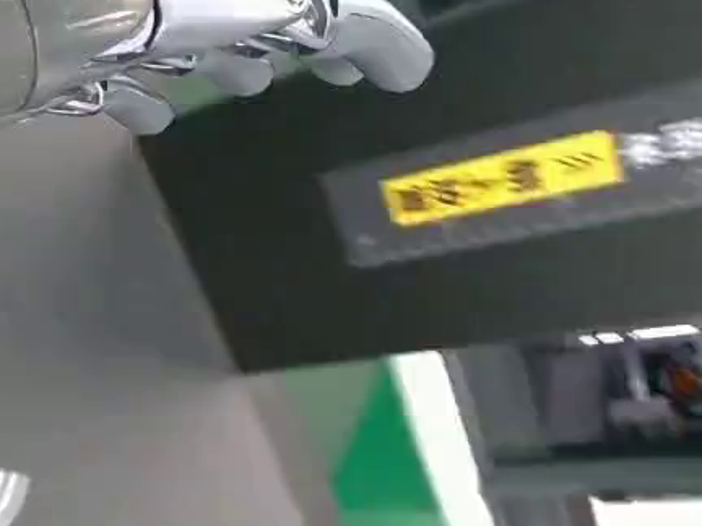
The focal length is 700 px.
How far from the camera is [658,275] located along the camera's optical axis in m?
0.28

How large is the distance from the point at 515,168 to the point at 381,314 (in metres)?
0.09

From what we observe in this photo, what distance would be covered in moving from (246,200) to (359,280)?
2.47 inches

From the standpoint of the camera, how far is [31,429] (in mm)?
236

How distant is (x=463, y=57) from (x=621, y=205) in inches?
3.12

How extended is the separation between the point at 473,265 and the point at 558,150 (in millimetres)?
57

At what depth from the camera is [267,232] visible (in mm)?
319

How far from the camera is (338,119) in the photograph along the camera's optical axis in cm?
28.7

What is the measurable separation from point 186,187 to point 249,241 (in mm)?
39

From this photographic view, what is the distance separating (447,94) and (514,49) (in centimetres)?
2.8

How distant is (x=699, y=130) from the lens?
0.25 m

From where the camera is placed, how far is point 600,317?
291 millimetres

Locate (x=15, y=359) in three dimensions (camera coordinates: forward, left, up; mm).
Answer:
(234, 119, -34)

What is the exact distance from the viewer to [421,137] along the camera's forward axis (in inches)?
11.01

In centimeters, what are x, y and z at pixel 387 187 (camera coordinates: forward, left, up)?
(29.2, -1.4, 3.1)

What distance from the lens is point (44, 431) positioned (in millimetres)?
241

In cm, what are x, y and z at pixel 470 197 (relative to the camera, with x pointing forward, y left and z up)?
(28.4, -4.6, 2.6)

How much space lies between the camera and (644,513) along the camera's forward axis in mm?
2448
